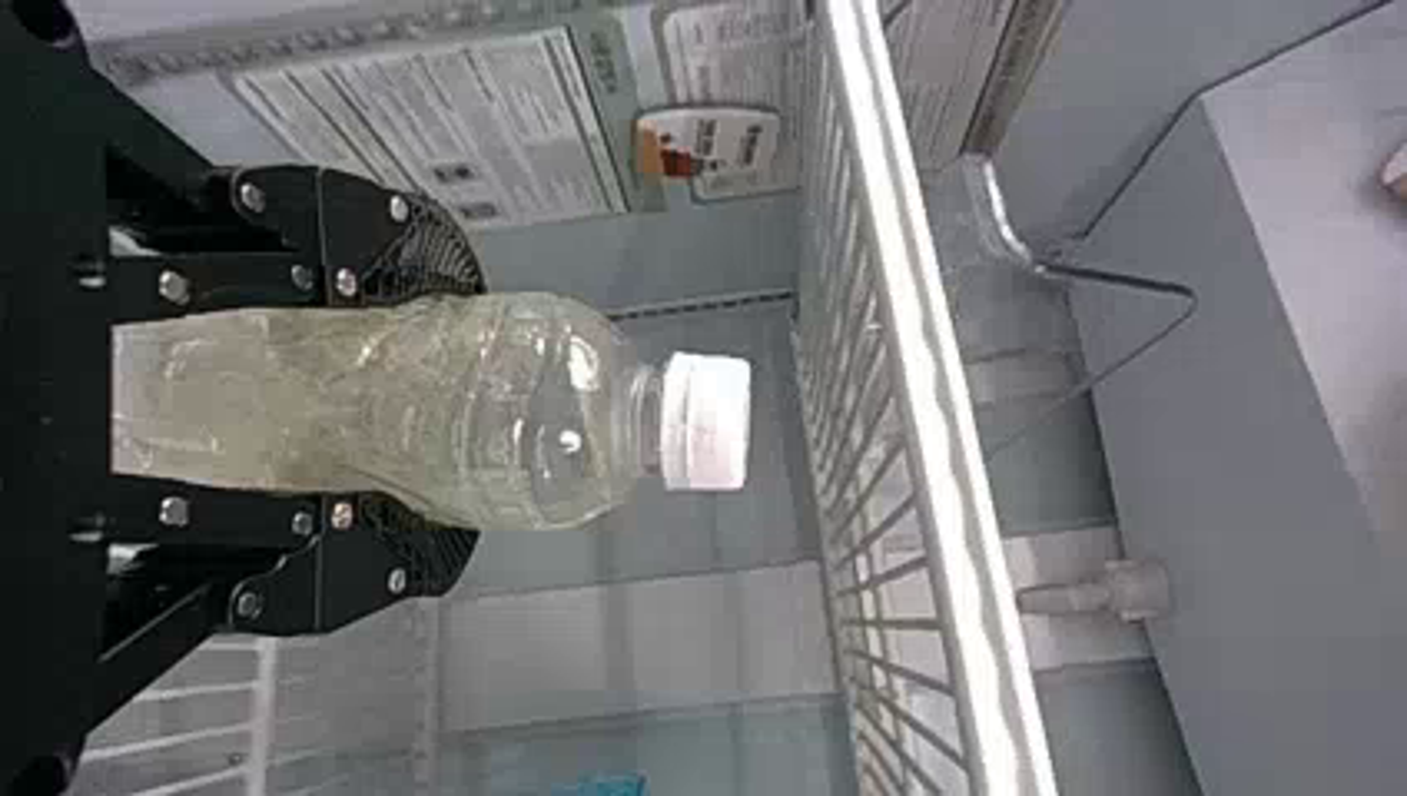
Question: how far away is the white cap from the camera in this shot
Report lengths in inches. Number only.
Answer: 6.1

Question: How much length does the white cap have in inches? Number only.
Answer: 1.2

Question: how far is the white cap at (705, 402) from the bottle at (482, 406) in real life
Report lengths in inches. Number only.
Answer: 1.8

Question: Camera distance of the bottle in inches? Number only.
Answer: 5.6

